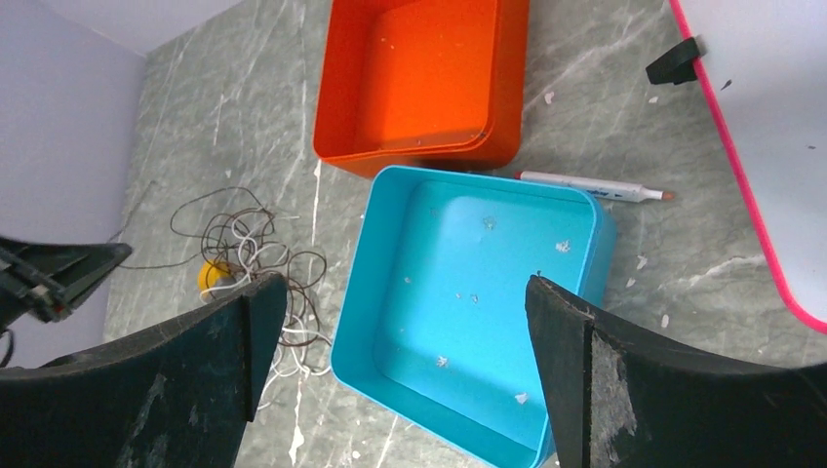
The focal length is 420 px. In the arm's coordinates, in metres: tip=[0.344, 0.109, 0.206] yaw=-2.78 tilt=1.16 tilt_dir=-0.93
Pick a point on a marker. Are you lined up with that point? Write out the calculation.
Marker: pixel (607, 189)
Spot straight below the gripper: (560, 304)
Error right in the picture ≈ 0.041 m
Error up in the picture ≈ 0.077 m
Picture right, in the arm's axes = (cos(yaw), sin(yaw)) = (cos(-2.78), sin(-2.78)) = (-0.935, -0.354)
Picture up, in the arm's axes = (-sin(yaw), cos(yaw)) = (0.354, -0.935)
Move = error right × picture right + error up × picture up = 0.041 × (-0.935, -0.354) + 0.077 × (0.354, -0.935) = (-0.011, -0.087) m
Goal = tip + move = (0.344, 0.109) + (-0.011, -0.087) = (0.333, 0.022) m
Length of the move = √((-0.011)² + (-0.087)²) = 0.088 m
Lined up (within 0.02 m)? 0.088 ≥ 0.02, so no
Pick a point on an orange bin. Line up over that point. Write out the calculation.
Orange bin: pixel (420, 107)
Spot straight below the gripper: (560, 304)
Error right in the picture ≈ -0.118 m
Error up in the picture ≈ 0.189 m
Picture right, in the arm's axes = (cos(yaw), sin(yaw)) = (cos(-2.78), sin(-2.78)) = (-0.935, -0.354)
Picture up, in the arm's axes = (-sin(yaw), cos(yaw)) = (0.354, -0.935)
Move = error right × picture right + error up × picture up = -0.118 × (-0.935, -0.354) + 0.189 × (0.354, -0.935) = (0.177, -0.135) m
Goal = tip + move = (0.344, 0.109) + (0.177, -0.135) = (0.521, -0.026) m
Length of the move = √(0.177² + (-0.135)²) = 0.223 m
Lined up to begin with (within 0.02 m)? 0.223 ≥ 0.02, so no
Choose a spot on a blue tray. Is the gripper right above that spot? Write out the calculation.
Blue tray: pixel (463, 231)
Spot straight below the gripper: (560, 304)
Error right in the picture ≈ -0.078 m
Error up in the picture ≈ 0.064 m
Picture right, in the arm's axes = (cos(yaw), sin(yaw)) = (cos(-2.78), sin(-2.78)) = (-0.935, -0.354)
Picture up, in the arm's axes = (-sin(yaw), cos(yaw)) = (0.354, -0.935)
Move = error right × picture right + error up × picture up = -0.078 × (-0.935, -0.354) + 0.064 × (0.354, -0.935) = (0.096, -0.032) m
Goal = tip + move = (0.344, 0.109) + (0.096, -0.032) = (0.440, 0.077) m
Length of the move = √(0.096² + (-0.032)²) = 0.101 m
Lined up (within 0.02 m)? 0.101 ≥ 0.02, so no
